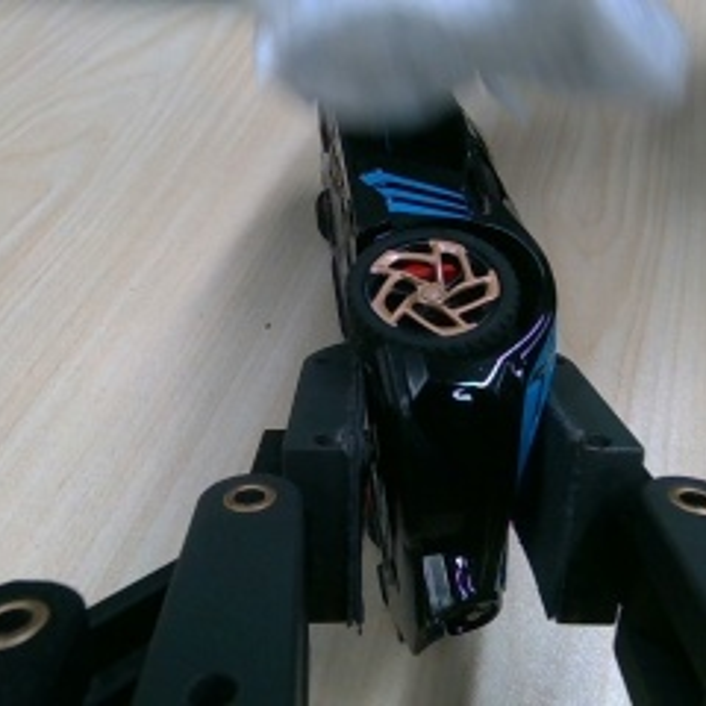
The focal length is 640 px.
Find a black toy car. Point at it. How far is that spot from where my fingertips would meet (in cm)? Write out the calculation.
Where the fingertips would meet: pixel (430, 395), depth: about 11.4 cm
Black toy car: pixel (442, 283), depth: about 8.3 cm
Ahead = object depth - fingertip depth = 8.3 - 11.4 = -3.1 cm
Right of the fingertips: about -0.1 cm
Down from the fingertips: about -1.6 cm
Total distance = sqrt(ahead^2 + right^2 + down^2) = sqrt((-3.1)^2 + (-0.1)^2 + (-1.6)^2) = 3.5 cm
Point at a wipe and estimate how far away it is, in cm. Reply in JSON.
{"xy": [375, 57], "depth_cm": 9.1}
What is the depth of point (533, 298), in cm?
7.8
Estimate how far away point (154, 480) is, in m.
0.14
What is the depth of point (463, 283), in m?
0.08
